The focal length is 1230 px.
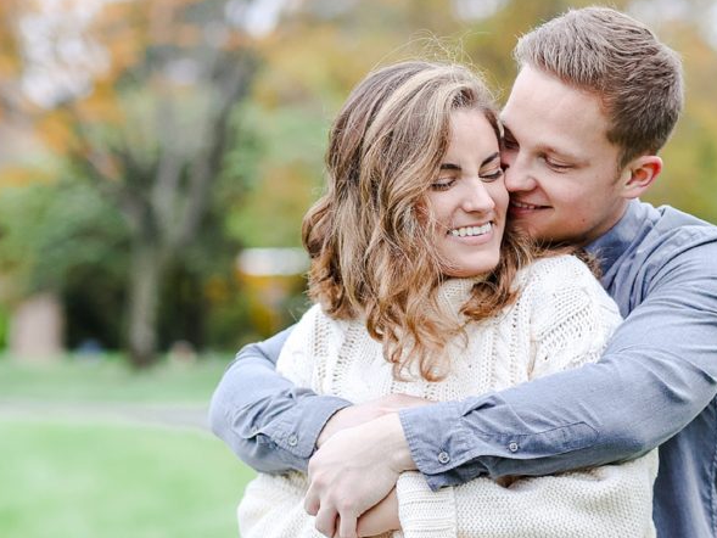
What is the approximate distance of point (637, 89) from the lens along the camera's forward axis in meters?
2.05

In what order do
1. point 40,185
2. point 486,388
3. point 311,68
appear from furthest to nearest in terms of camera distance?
point 40,185 → point 311,68 → point 486,388

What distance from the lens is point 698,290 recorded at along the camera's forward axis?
6.29ft

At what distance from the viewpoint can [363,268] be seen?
1950 mm

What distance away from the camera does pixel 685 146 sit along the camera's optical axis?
16.6 meters

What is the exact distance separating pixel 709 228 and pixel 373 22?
15680 mm

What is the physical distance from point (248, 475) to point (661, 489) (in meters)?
7.49

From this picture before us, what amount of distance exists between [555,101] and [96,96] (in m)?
16.0

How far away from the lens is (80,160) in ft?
59.4

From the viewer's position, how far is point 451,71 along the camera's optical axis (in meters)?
1.98

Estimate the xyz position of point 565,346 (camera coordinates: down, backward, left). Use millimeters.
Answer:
(117, -1850, -313)

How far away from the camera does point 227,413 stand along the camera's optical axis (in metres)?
2.12

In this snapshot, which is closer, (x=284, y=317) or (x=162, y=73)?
(x=162, y=73)

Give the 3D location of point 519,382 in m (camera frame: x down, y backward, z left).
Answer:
(0.17, -1.85, -0.24)

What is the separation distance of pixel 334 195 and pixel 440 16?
50.0ft

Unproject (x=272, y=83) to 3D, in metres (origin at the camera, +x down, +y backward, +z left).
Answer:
(-2.87, -19.19, 1.33)

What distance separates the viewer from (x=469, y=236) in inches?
76.2

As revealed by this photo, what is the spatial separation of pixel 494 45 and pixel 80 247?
1117cm

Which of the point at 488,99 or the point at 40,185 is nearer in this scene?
the point at 488,99

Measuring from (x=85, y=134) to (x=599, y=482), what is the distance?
665 inches

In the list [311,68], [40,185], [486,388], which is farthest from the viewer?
[40,185]

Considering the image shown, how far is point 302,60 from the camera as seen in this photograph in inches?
648
